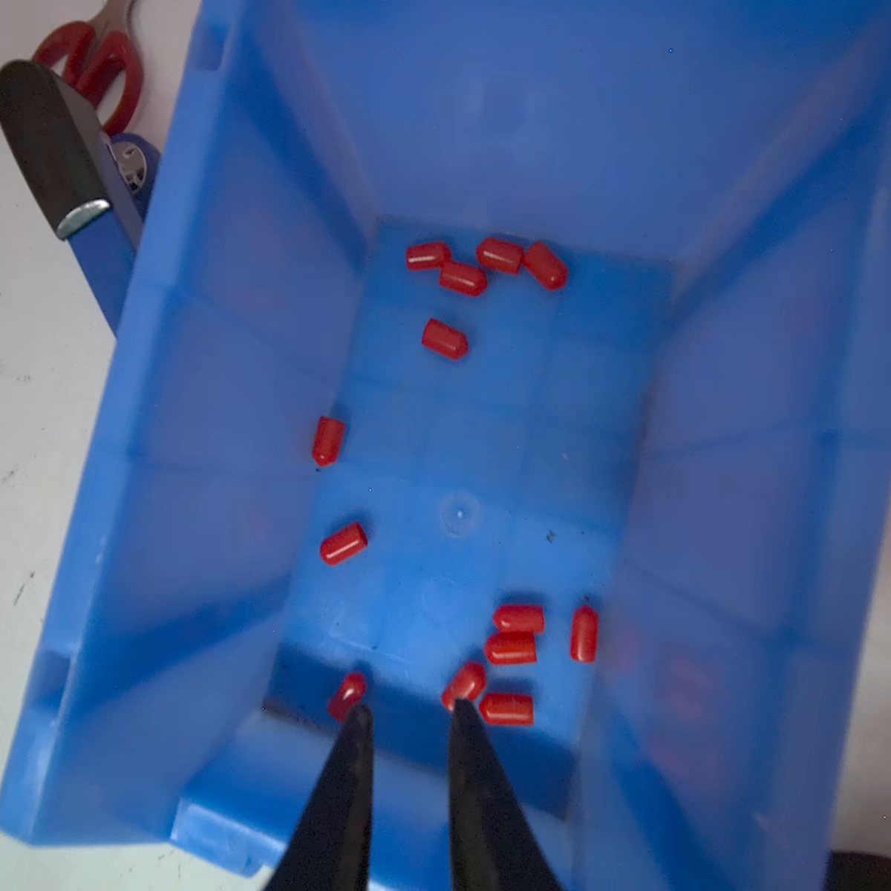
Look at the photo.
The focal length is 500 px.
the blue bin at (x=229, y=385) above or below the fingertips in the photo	Above.
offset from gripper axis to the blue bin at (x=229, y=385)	5.7 cm left and 3.6 cm up.
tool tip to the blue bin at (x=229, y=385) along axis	7.6 cm.
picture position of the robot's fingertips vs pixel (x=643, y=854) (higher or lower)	Higher.
